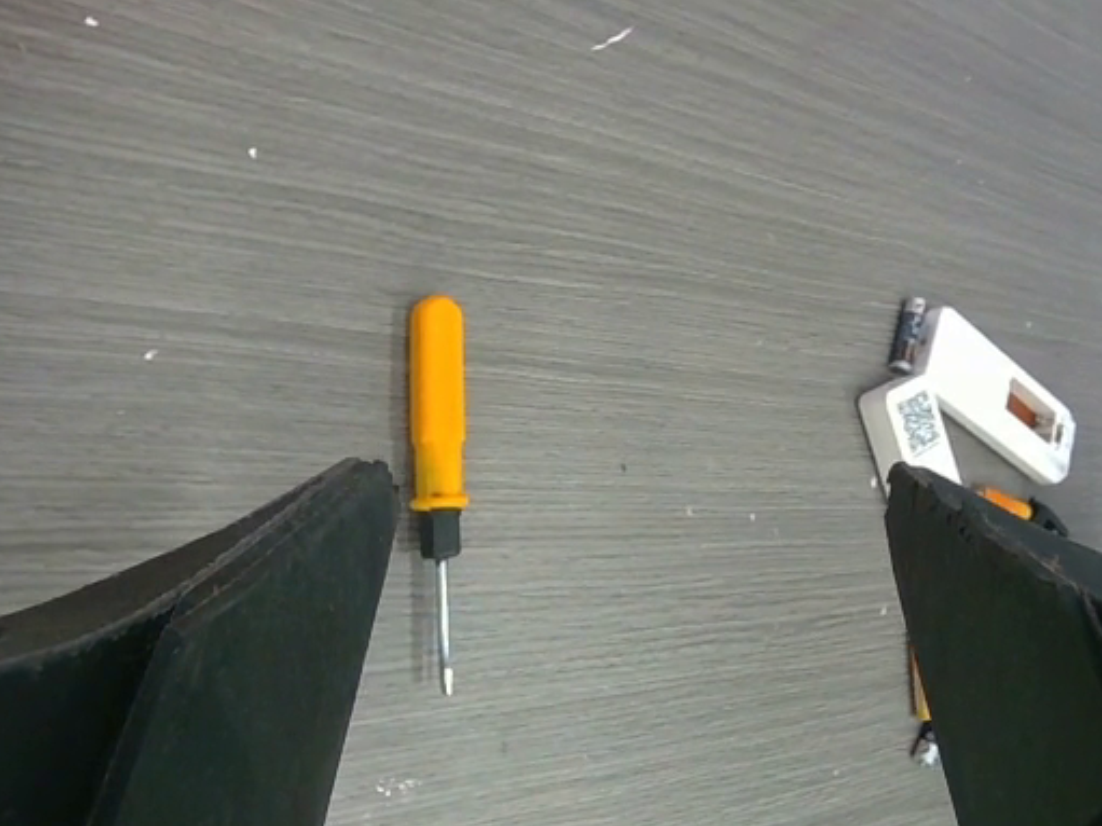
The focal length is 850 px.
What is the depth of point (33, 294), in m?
0.234
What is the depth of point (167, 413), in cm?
24.9
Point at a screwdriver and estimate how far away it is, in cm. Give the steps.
Pixel: (436, 318)
Edge pixels: (438, 296), (438, 661)
Size in the image = 661 − 296 = 365 px
Physical size ≈ 12.2 cm
Distance = focal length × physical size ÷ size in the image = 850 × 12.2 ÷ 365 = 28.4 cm
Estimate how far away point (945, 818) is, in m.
0.418
